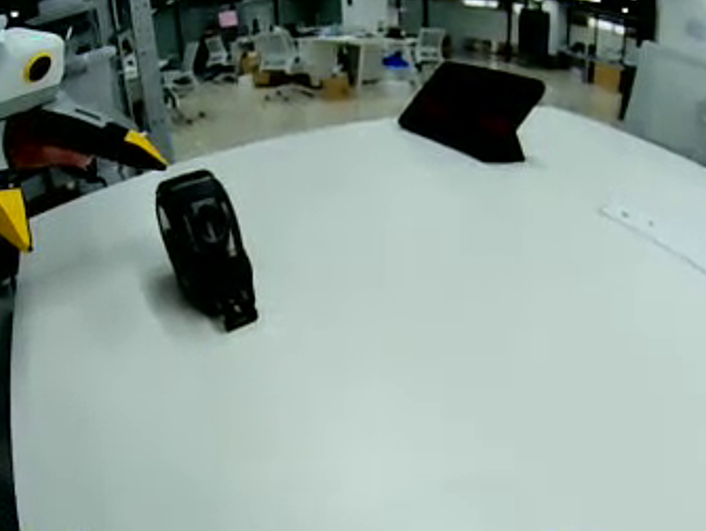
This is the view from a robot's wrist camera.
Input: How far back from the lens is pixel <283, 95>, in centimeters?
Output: 445.2 cm
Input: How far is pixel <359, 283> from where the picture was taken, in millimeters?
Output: 325 mm
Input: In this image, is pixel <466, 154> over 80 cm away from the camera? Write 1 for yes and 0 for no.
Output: 0
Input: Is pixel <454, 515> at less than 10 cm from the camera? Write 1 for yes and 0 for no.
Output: 0
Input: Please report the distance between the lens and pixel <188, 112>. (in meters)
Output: 4.168 m
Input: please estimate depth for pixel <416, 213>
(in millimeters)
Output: 421 mm
